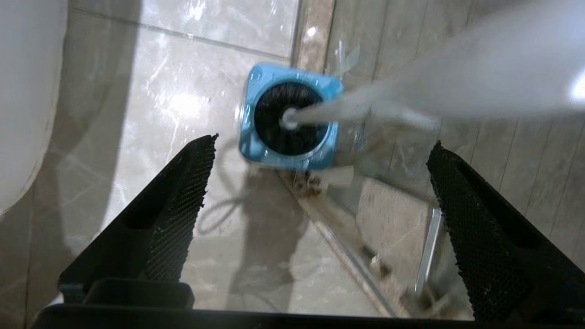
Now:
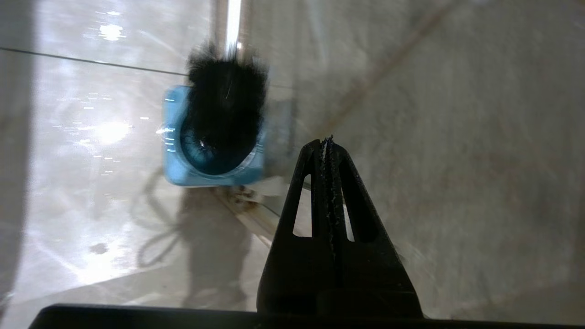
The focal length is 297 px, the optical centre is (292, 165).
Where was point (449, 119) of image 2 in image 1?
[547, 129]
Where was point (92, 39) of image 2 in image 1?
[186, 13]
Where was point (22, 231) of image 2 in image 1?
[112, 183]
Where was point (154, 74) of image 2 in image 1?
[237, 50]
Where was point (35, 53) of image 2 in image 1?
[139, 23]
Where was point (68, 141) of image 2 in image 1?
[156, 107]
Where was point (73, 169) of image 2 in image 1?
[157, 133]
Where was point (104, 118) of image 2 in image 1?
[188, 89]
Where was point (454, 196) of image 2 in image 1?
[538, 217]
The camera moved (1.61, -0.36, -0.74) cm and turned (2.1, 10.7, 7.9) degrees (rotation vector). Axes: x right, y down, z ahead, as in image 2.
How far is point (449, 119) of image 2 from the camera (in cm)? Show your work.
In image 1: (547, 129)
Lens distortion: small
Corrected for the turn = (547, 129) rotated by (-2.1, -10.7, -7.9) degrees = (457, 117)
Disparity in x = 457 - 449 = 8 px, too small to triangulate
Depth by eye ≈ 62.7 cm
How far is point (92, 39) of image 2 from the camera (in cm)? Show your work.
In image 1: (186, 13)
Lens distortion: small
Corrected for the turn = (186, 13) rotated by (-2.1, -10.7, -7.9) degrees = (99, 34)
Disparity in x = 99 - 92 = 7 px, too small to triangulate
Depth by eye ≈ 39.9 cm
